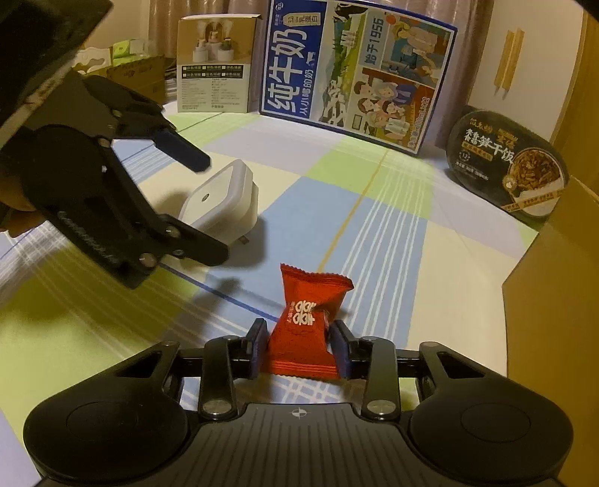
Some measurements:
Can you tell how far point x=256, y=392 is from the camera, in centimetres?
around 13.9 cm
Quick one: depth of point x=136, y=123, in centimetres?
around 15.6 cm
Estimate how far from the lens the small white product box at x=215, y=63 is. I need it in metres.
around 0.368 m
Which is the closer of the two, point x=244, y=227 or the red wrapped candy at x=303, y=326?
the red wrapped candy at x=303, y=326
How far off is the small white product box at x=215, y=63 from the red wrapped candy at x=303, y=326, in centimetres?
around 44.4 cm
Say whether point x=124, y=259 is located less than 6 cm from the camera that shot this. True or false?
false
